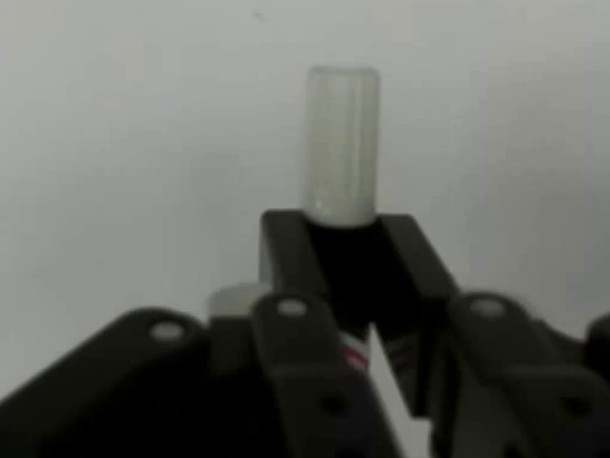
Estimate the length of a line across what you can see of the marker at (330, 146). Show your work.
Physical size ≈ 1.5 cm
Edge pixels: (304, 146), (379, 148)
Size in the image = √((379 - 304)² + (148 - 146)²) = 75 px
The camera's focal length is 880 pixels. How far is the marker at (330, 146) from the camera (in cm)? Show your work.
Depth = focal length · physical size / size in the image = 880 · 1.5 / 75 = 17.6 cm
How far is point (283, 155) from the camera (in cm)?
26.3
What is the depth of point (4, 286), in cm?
28.6
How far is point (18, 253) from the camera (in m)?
0.283
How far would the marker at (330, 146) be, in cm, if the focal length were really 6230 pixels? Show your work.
Depth = focal length · physical size / size in the image = 6230 · 1.5 / 75 = 124.6 cm
